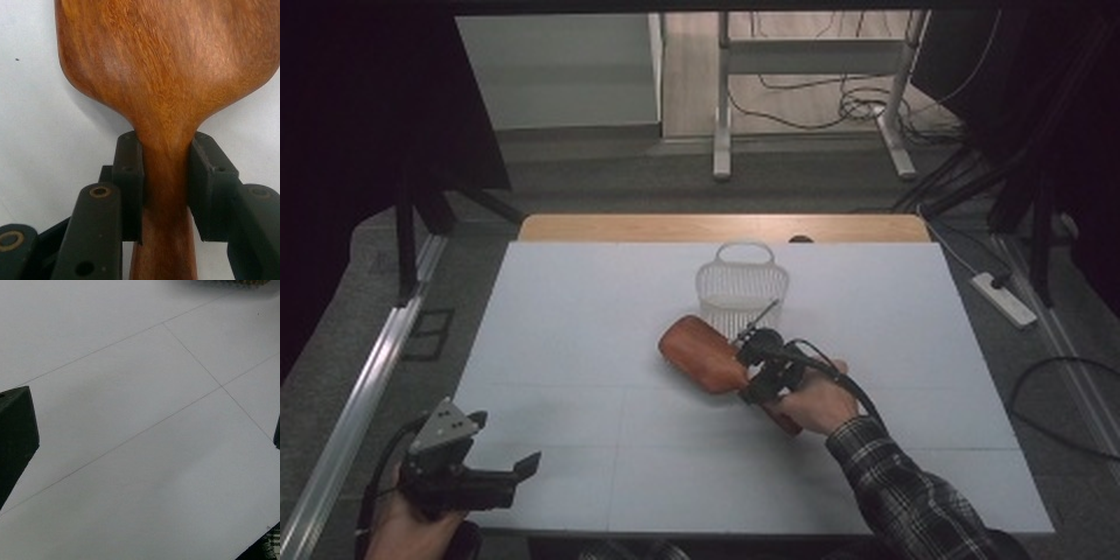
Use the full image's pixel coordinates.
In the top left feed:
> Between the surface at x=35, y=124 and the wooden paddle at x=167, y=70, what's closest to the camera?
The wooden paddle at x=167, y=70.
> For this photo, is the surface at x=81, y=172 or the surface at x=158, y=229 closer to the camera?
The surface at x=158, y=229.
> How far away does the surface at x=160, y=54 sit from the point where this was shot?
3.1 in.
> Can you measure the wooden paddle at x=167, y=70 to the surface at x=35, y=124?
3.1 in.
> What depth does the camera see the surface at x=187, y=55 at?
3.1 in.
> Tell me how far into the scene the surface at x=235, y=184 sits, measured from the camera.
2.8 in.
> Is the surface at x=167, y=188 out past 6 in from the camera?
No.
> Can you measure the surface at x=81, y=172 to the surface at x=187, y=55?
3.0 in.
